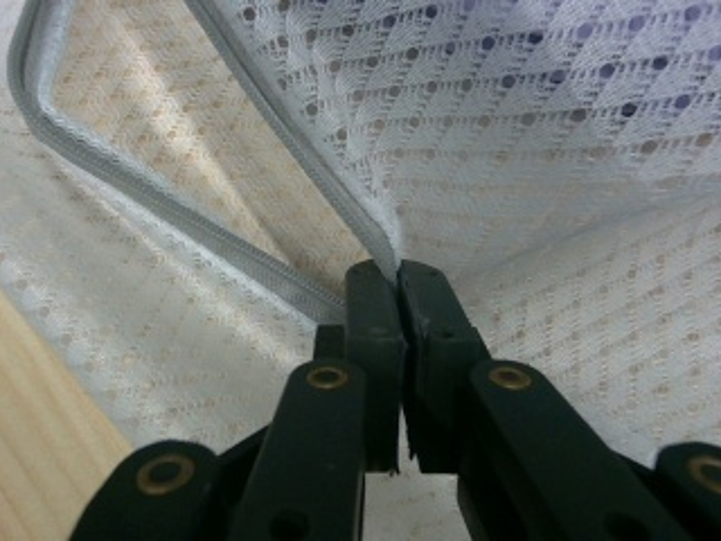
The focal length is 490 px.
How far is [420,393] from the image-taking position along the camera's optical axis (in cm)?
7.9

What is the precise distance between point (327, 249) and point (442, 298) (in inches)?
1.35

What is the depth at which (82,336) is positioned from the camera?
10.0 centimetres

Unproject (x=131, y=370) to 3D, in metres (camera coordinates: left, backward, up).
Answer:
(0.048, -0.101, -0.021)

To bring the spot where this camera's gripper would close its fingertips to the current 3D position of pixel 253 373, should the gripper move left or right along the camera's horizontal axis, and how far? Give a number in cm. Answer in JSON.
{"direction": "left", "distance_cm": 3.0}

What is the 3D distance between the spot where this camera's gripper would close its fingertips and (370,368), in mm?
36

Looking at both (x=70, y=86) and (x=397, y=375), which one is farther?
(x=70, y=86)

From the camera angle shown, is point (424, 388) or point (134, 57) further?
point (134, 57)

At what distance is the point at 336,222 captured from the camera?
0.11 meters

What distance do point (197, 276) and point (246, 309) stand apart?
0.049 ft

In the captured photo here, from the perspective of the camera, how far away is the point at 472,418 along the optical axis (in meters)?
0.07

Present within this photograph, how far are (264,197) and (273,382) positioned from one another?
4.3cm

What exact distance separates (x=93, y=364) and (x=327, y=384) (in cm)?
5.8

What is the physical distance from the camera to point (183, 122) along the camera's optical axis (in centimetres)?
11.1

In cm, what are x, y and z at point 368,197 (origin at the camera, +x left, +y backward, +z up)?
(-0.2, -11.5, 1.7)

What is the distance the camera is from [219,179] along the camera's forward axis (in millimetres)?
114

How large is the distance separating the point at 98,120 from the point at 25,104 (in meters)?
0.02

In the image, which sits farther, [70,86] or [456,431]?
[70,86]

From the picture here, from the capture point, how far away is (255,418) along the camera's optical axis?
0.11 meters

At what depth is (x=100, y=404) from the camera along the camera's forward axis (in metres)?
0.10

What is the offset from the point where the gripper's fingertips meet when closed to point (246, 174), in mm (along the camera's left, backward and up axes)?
(33, -1, 29)

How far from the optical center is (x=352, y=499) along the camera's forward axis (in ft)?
0.17

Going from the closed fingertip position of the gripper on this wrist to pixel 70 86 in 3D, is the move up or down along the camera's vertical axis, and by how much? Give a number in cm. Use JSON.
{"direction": "up", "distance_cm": 4.9}

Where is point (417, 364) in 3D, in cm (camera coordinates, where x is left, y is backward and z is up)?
(-0.9, -7.9, -1.5)
